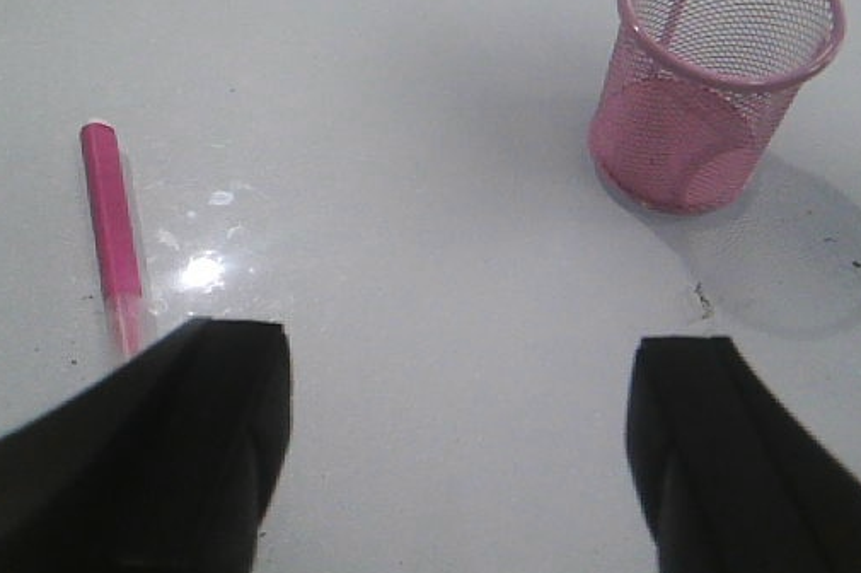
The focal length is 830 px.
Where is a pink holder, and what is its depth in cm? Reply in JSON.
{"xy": [733, 17], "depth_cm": 37.7}
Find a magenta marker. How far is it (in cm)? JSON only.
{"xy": [120, 273], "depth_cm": 35.6}
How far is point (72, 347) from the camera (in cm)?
35.1
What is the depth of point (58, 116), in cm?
41.5
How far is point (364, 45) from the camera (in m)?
0.447
